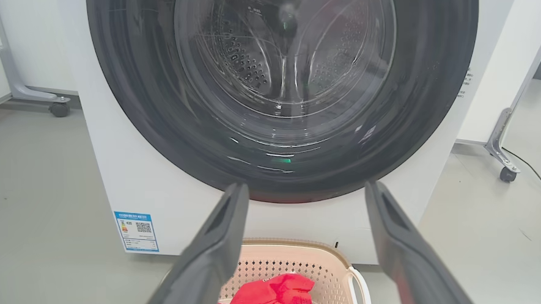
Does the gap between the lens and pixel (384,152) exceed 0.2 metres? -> Yep.
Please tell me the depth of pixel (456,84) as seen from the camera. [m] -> 0.329 metres from the camera.
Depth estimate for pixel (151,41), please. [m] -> 0.374 metres, roughly.
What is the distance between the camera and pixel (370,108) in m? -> I'd say 0.391 metres.
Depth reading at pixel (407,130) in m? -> 0.370 metres, roughly.
